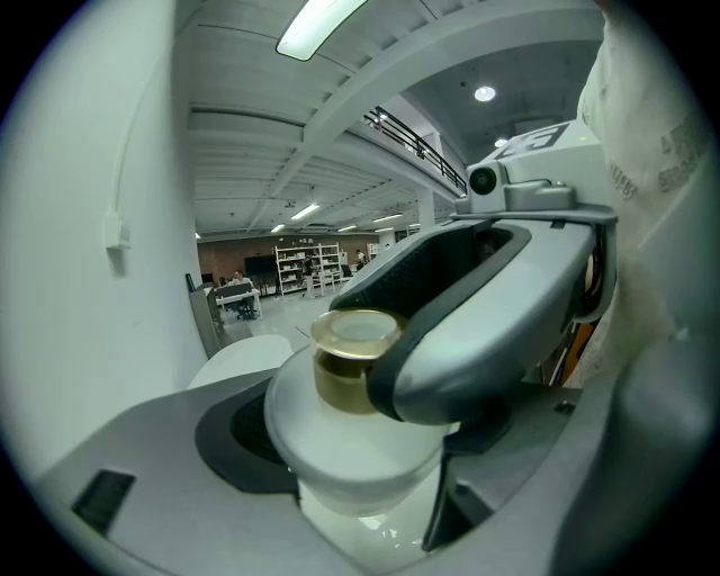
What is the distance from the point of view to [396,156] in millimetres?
2119

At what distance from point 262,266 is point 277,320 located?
6.317 ft

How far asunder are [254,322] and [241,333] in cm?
233.5

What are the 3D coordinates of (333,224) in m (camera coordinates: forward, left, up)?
(4.946, 0.758, 1.917)

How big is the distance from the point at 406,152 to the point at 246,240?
4626 millimetres

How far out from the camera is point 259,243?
15.115 feet

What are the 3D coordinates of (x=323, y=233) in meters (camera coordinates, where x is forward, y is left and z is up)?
(4.989, 1.071, 1.650)

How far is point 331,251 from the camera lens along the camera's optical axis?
520.9cm

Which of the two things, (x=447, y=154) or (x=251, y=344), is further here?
(x=447, y=154)

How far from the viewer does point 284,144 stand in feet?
4.279

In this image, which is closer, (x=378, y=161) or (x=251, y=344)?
(x=251, y=344)

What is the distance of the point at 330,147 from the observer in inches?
58.38

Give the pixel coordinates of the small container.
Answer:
[360,451]

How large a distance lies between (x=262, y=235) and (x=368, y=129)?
13.934 feet

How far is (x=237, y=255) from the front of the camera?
13.943 feet

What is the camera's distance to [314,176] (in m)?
2.514

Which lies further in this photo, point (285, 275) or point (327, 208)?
point (285, 275)

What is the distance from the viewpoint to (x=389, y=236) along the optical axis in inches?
222.66
